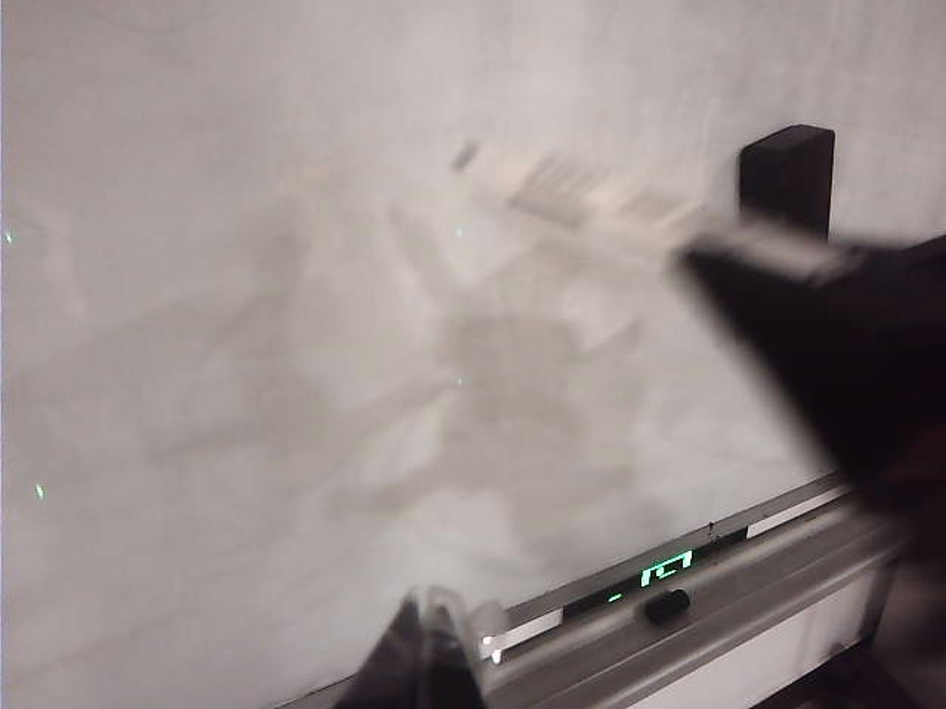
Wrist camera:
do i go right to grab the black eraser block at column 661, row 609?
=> Yes.
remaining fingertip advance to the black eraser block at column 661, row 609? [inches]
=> ~11.0 inches.
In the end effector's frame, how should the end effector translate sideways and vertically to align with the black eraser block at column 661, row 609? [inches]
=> 5.3 inches right and 12.8 inches down.
